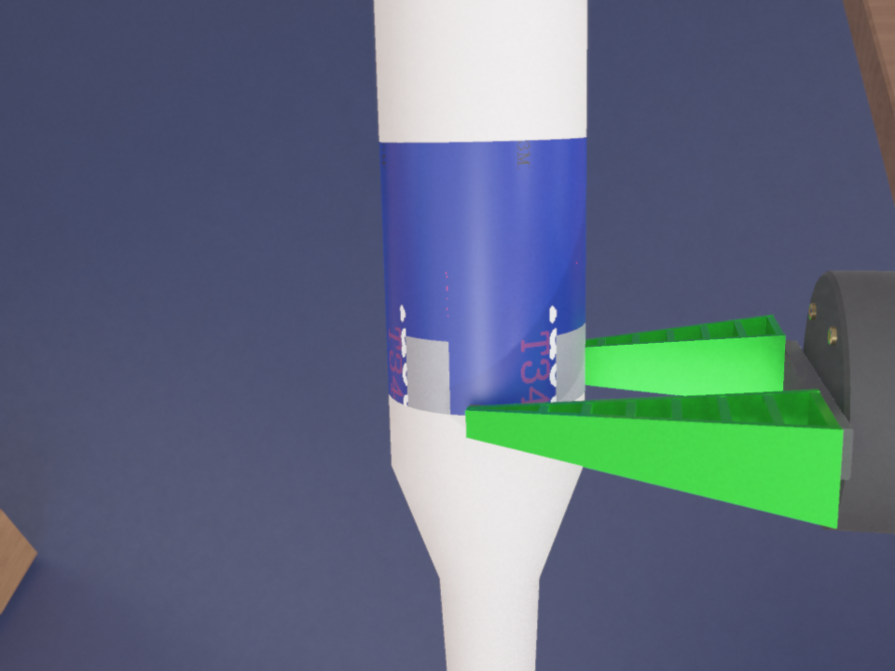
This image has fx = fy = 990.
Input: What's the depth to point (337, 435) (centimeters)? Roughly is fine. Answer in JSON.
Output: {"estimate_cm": 116}
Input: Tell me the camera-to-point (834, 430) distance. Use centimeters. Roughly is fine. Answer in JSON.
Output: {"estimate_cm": 22}
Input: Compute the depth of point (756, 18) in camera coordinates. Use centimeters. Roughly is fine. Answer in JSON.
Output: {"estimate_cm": 163}
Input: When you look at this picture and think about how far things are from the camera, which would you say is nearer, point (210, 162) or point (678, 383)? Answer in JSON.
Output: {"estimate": "point (678, 383)"}
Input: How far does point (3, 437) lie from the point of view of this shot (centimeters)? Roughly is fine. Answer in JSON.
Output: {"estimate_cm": 118}
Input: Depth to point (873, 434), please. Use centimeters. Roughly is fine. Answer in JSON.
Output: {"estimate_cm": 25}
